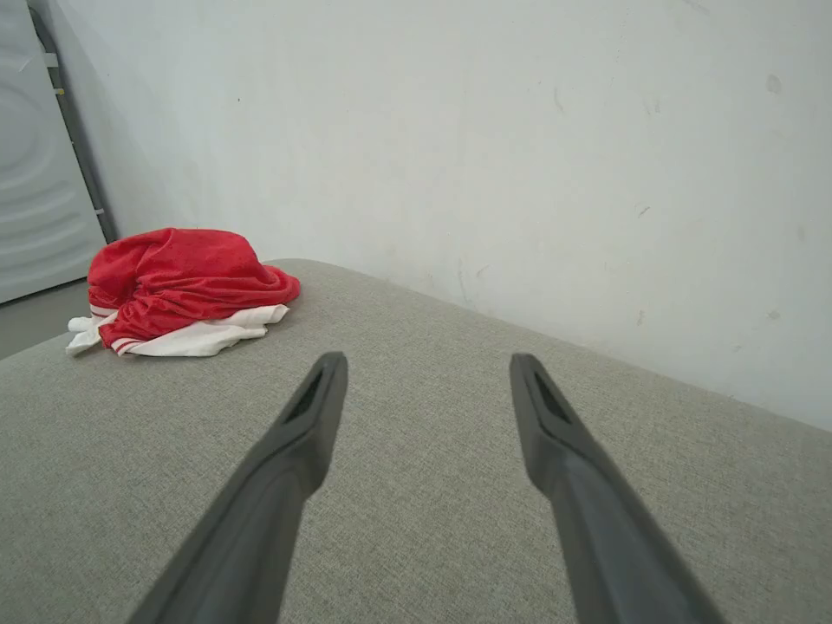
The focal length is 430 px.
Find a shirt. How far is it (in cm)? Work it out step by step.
Pixel: (172, 286)
Opposite edges: (182, 356), (185, 229)
Apparent size = √((185 − 182)² + (356 − 229)²) = 127 px
Physical size ≈ 12.6 cm
Distance from the camera = focal length × physical size ÷ apparent size = 430 × 12.6 ÷ 127 = 42.7 cm
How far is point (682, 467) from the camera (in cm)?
29.1
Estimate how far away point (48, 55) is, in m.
1.233
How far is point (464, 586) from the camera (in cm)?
21.7
